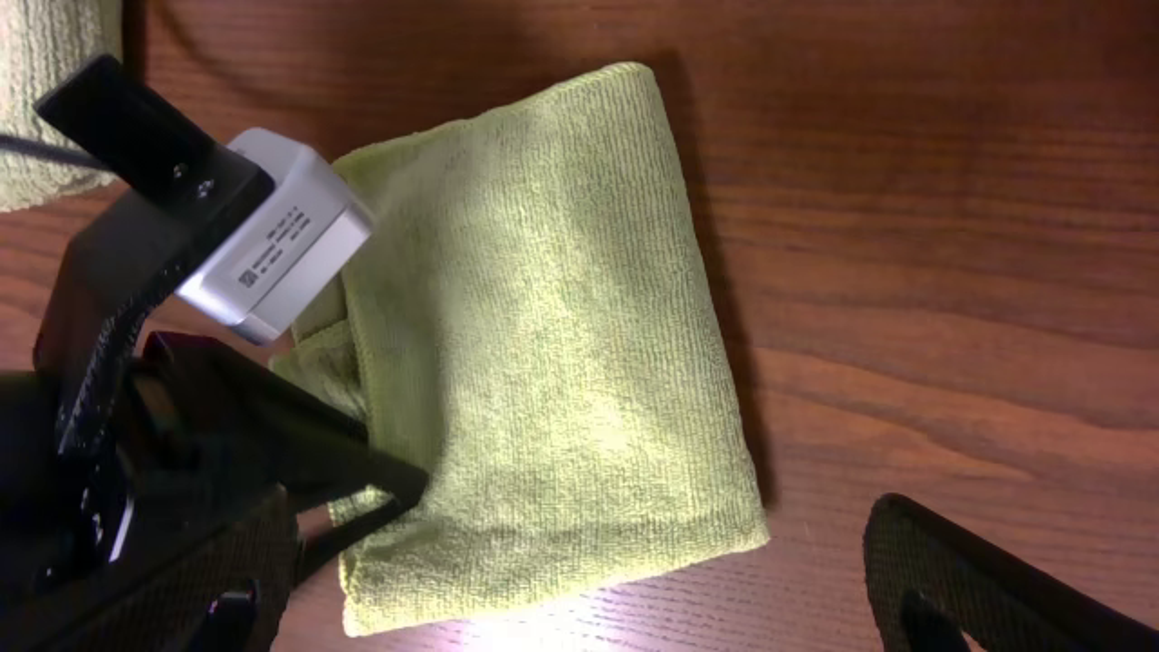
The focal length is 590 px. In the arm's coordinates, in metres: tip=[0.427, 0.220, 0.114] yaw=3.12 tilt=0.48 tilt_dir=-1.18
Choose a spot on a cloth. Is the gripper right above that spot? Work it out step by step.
Cloth: at (509, 335)
Where the gripper would land: (636, 432)
Gap right in the image ≈ -0.043 m
Gap up in the image ≈ 0.031 m
Image right, in the arm's axes = (cos(yaw), sin(yaw)) = (cos(3.12), sin(3.12)) = (-1.000, 0.022)
Image up, in the arm's axes = (-sin(yaw), cos(yaw)) = (-0.022, -1.000)
Move = gap right × image right + gap up × image up = -0.043 × (-1.000, 0.022) + 0.031 × (-0.022, -1.000) = (0.042, -0.032) m
Goal = tip + move = (0.427, 0.220) + (0.042, -0.032) = (0.469, 0.188) m
Length of the move = √(0.042² + (-0.032)²) = 0.053 m
Lined up (within 0.02 m)? 0.053 ≥ 0.02, so no
